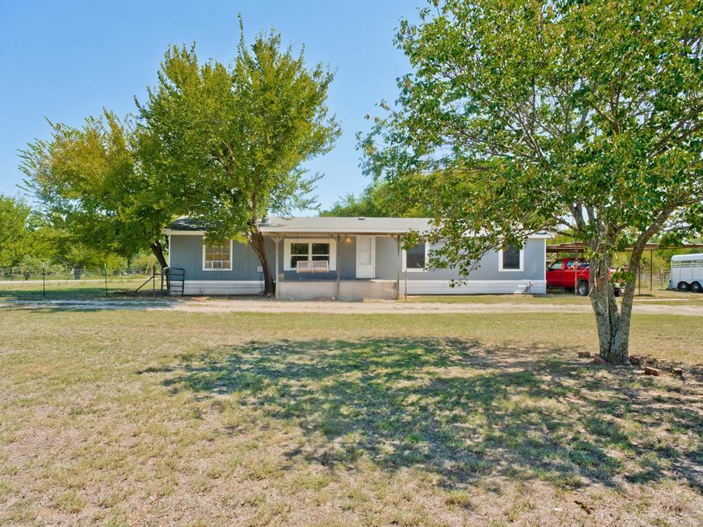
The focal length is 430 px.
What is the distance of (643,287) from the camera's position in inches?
1091

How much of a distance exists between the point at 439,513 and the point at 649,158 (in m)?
4.01

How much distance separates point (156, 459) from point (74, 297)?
17430 mm

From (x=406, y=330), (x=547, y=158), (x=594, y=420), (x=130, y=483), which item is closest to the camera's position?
(x=130, y=483)

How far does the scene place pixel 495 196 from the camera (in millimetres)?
5242

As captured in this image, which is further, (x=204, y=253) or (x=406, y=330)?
(x=204, y=253)

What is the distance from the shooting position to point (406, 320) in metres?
11.4

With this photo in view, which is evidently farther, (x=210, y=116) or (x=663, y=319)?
(x=210, y=116)

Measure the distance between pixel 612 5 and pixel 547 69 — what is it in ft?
3.08

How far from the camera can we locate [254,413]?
14.0 feet

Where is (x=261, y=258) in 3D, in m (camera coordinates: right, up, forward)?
(-3.70, 0.20, 17.96)

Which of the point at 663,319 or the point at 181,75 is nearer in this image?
the point at 663,319

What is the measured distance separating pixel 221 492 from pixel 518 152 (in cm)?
603

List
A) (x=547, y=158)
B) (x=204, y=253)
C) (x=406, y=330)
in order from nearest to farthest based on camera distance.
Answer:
(x=547, y=158) < (x=406, y=330) < (x=204, y=253)

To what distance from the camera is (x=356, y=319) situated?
11.4m

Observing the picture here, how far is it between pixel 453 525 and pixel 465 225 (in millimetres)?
4559

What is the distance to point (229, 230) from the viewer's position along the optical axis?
1487 cm

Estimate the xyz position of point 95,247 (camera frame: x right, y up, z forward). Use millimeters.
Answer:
(-10787, 668, 18663)

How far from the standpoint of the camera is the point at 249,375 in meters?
5.74

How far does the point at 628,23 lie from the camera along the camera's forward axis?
196 inches

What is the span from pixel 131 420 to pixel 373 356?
3748mm

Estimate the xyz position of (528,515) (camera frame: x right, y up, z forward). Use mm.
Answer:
(1034, -1468, 2501)

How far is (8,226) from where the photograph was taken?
32.9 metres
